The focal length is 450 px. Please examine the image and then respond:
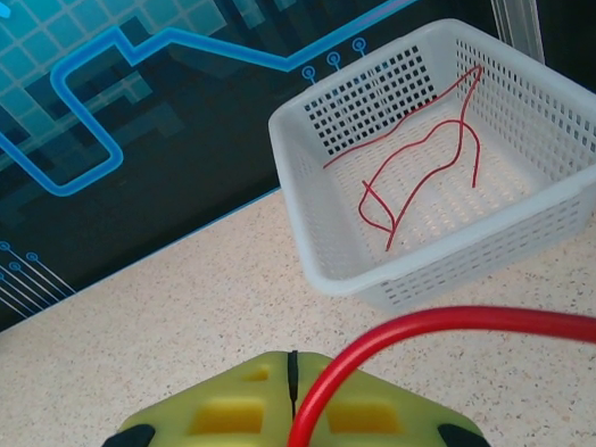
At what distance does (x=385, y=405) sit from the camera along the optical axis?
72 mm

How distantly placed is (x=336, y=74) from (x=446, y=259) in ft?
1.07

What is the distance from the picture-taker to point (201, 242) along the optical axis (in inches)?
25.79

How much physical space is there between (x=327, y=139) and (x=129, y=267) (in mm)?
371

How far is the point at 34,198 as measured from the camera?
63.7cm

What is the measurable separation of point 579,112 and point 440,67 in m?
0.25

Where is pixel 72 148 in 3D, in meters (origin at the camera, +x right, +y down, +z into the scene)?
(-0.310, -0.103, 0.599)

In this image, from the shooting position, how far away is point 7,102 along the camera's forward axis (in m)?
0.55

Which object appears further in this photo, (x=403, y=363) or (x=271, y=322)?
(x=271, y=322)

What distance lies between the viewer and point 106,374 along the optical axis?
1.815ft

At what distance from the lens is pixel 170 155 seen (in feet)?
2.06

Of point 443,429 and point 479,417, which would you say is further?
point 479,417

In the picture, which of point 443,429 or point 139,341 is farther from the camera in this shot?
point 139,341

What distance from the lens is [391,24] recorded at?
0.56m

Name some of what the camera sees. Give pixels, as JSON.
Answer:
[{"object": "thin red wire", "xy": [469, 317]}]

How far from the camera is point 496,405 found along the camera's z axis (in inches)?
12.98

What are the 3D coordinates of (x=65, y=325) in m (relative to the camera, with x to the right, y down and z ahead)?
(-0.356, 0.157, 0.674)

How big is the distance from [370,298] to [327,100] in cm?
31.5
